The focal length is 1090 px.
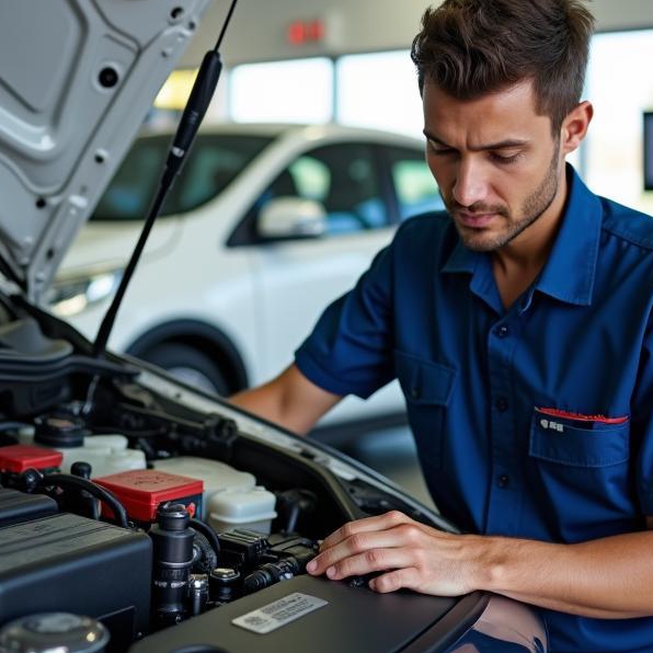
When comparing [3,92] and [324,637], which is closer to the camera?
[324,637]

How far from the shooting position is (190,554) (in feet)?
3.77

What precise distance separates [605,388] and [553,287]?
0.16m

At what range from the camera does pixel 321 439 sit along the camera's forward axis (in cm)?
426

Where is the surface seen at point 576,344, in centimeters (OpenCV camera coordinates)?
(35, 2, 149)

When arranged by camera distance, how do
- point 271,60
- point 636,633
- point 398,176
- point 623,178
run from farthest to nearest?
point 271,60
point 623,178
point 398,176
point 636,633

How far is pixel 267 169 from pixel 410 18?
4.49 metres

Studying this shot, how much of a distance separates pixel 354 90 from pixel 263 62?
3.33ft

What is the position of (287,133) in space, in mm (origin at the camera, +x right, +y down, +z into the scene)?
(-157, -786, 4441)

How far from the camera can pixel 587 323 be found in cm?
148

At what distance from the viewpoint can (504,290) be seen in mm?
1633

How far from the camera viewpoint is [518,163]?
4.77 feet

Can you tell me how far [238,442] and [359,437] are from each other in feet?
10.2

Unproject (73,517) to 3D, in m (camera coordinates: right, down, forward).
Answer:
(-0.26, 0.20, 1.16)

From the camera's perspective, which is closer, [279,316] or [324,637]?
[324,637]

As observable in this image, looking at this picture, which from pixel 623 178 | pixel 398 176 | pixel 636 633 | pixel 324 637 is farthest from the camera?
pixel 623 178

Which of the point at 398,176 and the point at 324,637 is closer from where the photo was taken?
the point at 324,637

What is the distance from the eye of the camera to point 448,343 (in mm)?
1661

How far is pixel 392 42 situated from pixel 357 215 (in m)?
4.27

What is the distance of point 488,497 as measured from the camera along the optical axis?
1578 millimetres

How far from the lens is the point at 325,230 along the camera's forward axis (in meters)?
4.38

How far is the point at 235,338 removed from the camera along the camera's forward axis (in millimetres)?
4010

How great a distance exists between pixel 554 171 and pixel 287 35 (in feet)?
26.2
